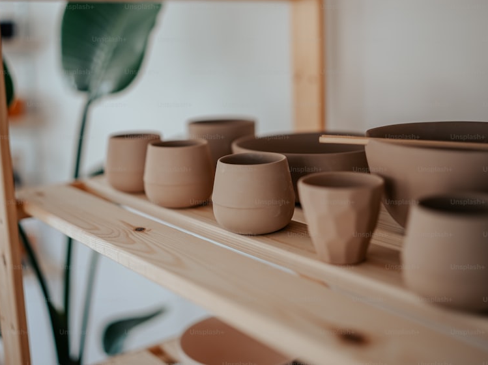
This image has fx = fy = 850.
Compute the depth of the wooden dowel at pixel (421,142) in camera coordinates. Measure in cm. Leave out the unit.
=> 75.5
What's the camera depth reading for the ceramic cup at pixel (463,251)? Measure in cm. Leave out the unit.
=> 62.9
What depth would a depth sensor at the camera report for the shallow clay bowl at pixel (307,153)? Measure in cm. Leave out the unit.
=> 97.1
